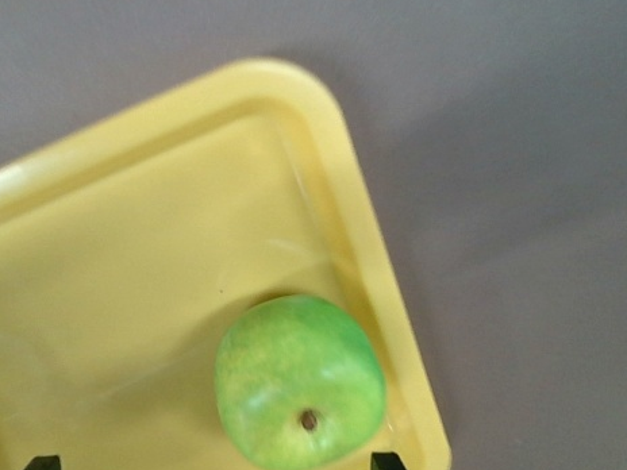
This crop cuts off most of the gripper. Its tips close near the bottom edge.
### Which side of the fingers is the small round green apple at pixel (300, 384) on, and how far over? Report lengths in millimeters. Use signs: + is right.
32

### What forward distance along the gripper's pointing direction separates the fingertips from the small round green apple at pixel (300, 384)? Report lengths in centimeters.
5.9

